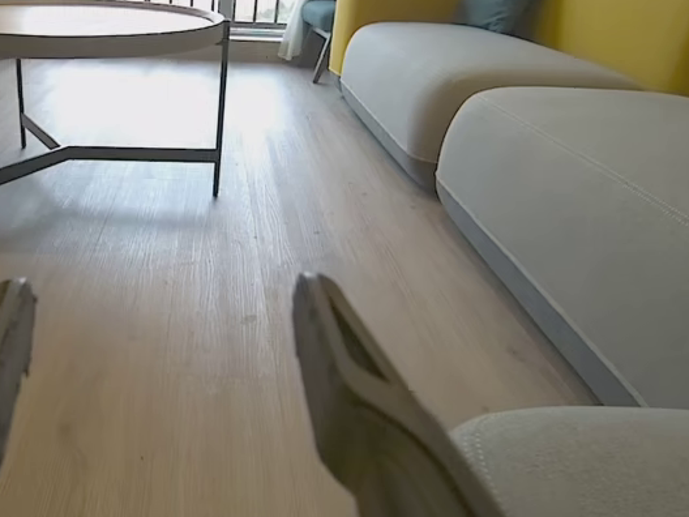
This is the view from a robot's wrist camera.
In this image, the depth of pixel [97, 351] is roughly 102.2 centimeters.
